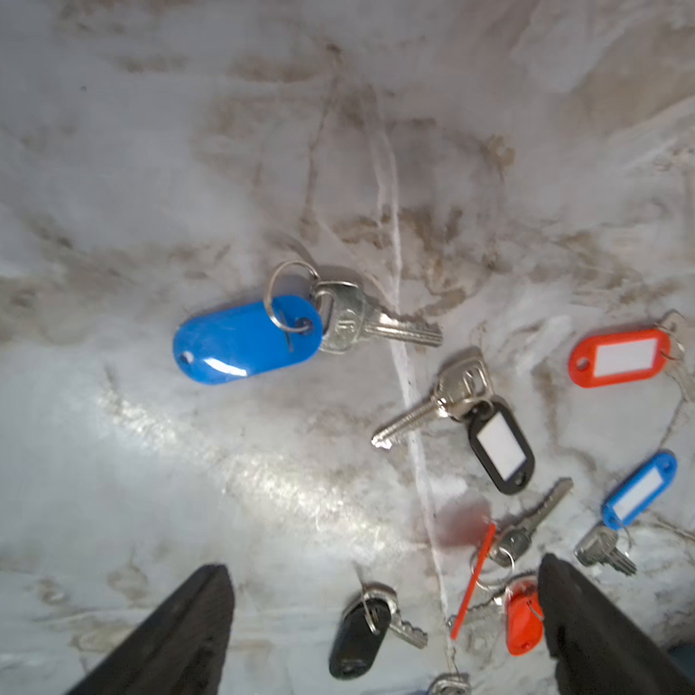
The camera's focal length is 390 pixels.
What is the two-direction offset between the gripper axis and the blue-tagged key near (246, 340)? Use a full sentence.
The sideways and vertical offset from the gripper's axis to the blue-tagged key near (246, 340) is 4.4 centimeters left and 3.8 centimeters up.
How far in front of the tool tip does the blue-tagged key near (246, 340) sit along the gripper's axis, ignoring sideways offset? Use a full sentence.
The approach depth from the fingertips to the blue-tagged key near (246, 340) is about 5.0 centimeters.
